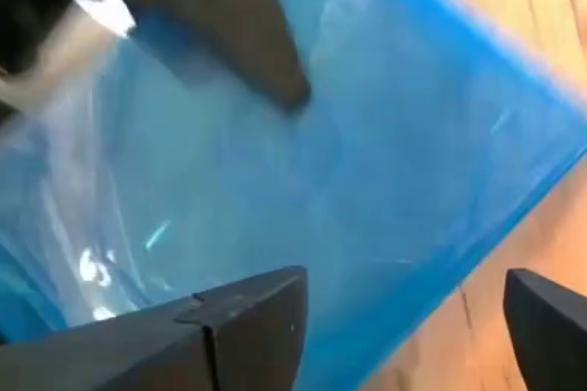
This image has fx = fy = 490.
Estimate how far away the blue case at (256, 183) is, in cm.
17.9
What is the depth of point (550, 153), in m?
0.16
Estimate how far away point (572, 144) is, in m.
0.16
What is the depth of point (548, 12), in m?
0.19
